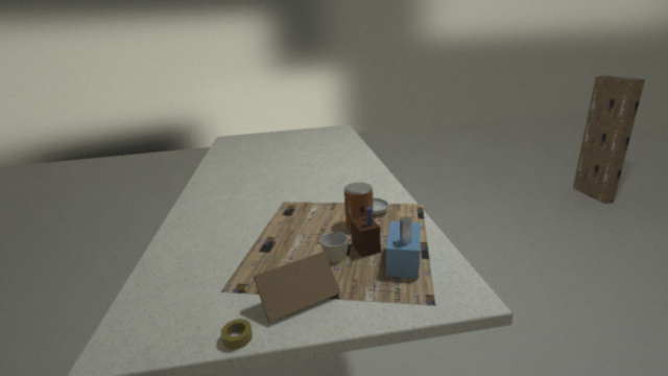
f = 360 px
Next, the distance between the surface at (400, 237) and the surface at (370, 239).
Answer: 3.7 inches
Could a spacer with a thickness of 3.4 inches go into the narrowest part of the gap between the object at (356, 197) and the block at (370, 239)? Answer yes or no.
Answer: no
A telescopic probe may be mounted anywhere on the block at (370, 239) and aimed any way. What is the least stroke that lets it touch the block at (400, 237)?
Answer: 0.8 inches
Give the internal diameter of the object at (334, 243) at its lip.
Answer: 2.4 inches
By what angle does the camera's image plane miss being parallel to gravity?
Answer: 22 degrees
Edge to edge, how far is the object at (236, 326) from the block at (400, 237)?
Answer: 11.4 inches
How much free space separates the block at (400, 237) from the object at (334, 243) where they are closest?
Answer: 3.5 inches
